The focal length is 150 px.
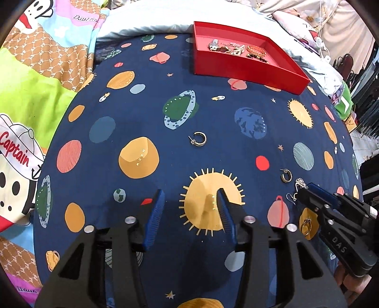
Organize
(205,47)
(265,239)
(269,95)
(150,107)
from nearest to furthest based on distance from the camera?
(265,239) → (150,107) → (269,95) → (205,47)

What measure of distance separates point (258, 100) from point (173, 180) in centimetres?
18.4

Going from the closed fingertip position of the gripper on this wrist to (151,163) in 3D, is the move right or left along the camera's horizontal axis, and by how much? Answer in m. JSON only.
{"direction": "left", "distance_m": 0.040}

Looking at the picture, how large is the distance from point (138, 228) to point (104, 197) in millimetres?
86

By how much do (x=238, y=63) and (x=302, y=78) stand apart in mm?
145

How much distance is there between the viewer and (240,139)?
17.5cm

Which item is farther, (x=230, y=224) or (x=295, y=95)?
(x=295, y=95)

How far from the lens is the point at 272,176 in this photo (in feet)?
0.515

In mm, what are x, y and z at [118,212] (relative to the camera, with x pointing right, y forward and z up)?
(-72, 127, -59)

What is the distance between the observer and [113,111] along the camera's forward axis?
0.179 m

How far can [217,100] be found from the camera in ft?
0.657

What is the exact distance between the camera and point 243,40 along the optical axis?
0.321 m

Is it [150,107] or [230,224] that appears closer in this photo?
[230,224]

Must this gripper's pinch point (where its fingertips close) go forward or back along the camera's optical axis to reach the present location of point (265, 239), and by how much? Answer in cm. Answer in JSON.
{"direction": "back", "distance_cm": 7.3}

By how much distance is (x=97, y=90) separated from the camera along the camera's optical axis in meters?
0.200

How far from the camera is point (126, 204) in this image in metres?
0.132

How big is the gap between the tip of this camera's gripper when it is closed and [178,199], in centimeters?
1.7

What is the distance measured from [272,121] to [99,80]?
0.312 meters

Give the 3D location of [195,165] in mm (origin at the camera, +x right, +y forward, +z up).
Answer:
(6, 156, -12)

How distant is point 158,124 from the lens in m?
0.174

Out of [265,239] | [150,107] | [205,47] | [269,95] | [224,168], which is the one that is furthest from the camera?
[205,47]

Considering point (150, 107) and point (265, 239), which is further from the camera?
point (150, 107)

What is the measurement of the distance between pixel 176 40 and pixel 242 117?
11.31 inches

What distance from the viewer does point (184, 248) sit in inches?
4.68

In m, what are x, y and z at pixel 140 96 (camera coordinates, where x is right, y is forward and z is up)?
(-0.072, 0.194, 0.084)

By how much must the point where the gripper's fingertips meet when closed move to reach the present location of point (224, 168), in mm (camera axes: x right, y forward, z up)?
(39, 27, 19)

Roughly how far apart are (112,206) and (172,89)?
178 mm
